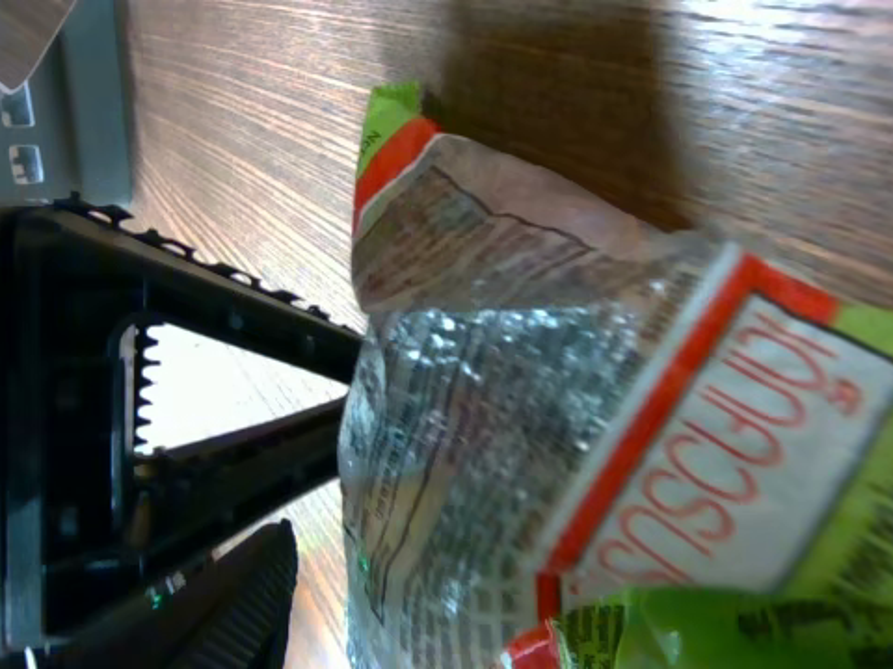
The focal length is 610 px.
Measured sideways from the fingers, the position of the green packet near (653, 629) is 0.8 inches to the right.
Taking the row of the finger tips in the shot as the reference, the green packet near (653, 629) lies below it.
